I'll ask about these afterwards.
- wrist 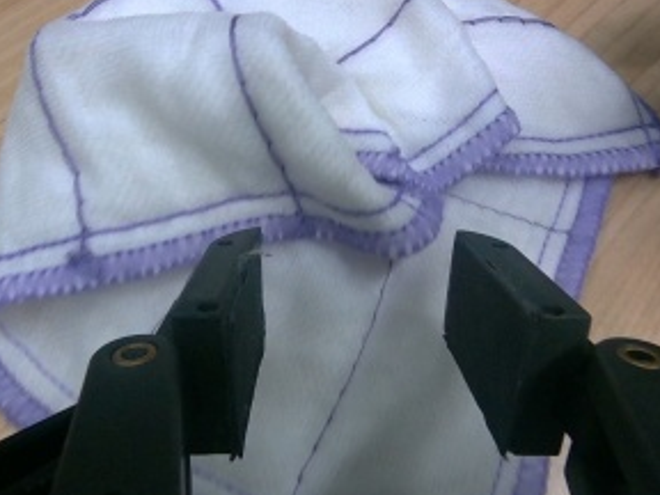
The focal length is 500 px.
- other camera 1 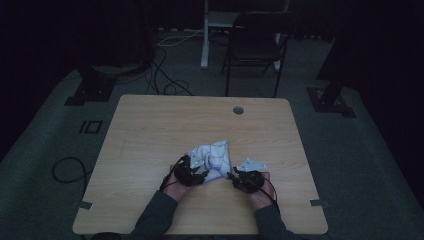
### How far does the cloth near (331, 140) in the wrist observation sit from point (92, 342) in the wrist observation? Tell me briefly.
Best guess: 7.3 centimeters.

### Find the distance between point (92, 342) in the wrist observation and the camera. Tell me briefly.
It's about 11.5 centimeters away.

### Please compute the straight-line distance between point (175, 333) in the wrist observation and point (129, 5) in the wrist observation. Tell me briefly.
That's roughly 11.5 centimeters.

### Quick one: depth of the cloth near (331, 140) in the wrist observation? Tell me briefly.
I'd say 10.5 centimeters.

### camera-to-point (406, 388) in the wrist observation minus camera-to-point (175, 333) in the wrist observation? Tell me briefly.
Point (406, 388) in the wrist observation sits 4.1 centimeters further back.

